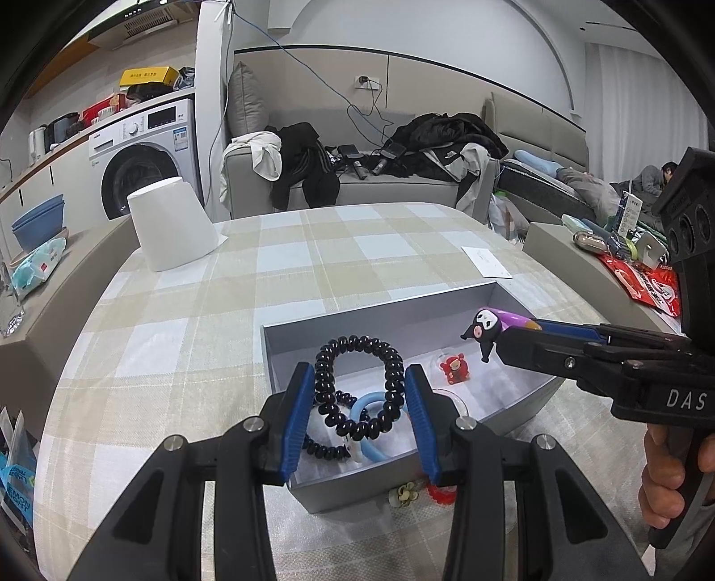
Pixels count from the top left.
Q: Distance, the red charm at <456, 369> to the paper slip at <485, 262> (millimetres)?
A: 236 mm.
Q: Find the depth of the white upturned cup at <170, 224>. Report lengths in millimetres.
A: 304 mm.
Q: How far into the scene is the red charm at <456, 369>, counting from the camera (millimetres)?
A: 194 mm.
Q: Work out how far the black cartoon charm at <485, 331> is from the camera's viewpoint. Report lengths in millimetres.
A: 127 mm.
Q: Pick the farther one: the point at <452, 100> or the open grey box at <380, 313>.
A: The point at <452, 100>.
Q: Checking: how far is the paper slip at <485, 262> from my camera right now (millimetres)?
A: 369 mm.
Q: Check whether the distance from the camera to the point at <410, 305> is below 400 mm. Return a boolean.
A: True
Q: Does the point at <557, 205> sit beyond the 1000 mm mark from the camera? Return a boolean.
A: True
